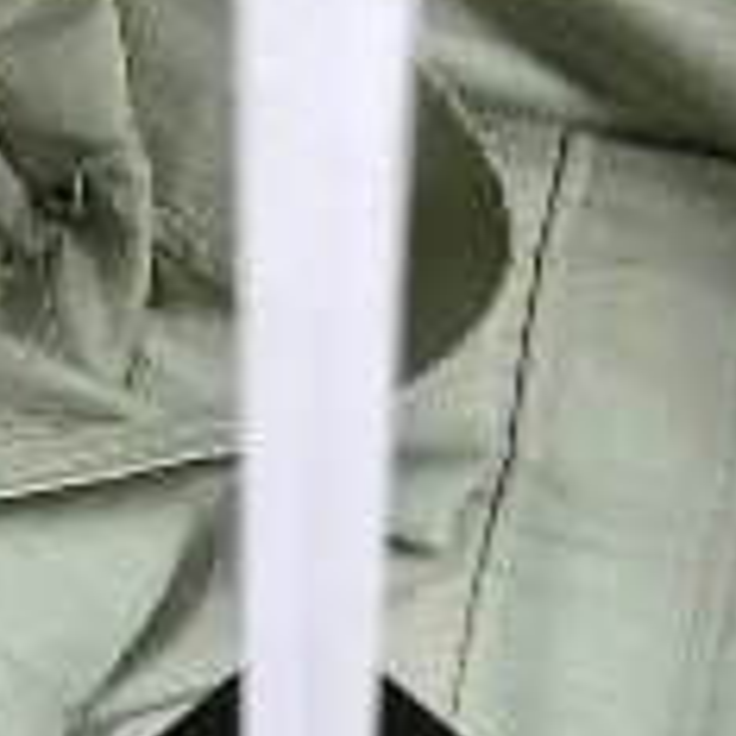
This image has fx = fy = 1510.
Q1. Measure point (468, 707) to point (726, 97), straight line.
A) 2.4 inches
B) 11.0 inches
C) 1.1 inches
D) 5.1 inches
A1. D

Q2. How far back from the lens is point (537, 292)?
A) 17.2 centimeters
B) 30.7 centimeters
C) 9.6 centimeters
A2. B

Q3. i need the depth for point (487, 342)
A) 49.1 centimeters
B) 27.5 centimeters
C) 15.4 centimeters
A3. B

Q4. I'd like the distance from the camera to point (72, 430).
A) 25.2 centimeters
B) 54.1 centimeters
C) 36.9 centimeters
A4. A

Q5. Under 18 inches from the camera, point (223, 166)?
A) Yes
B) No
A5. A

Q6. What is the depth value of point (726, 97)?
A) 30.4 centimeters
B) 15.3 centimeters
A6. A

